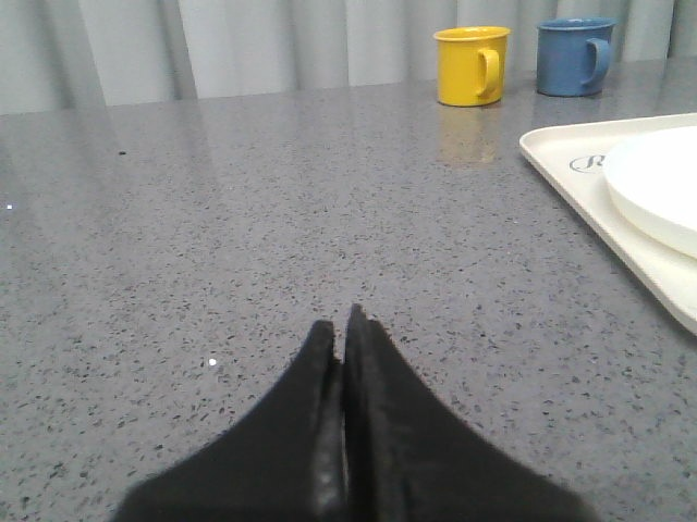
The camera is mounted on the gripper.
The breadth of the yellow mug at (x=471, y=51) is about 0.07 m.
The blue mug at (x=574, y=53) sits 0.53 m from the camera.
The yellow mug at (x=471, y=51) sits 0.52 m from the camera.
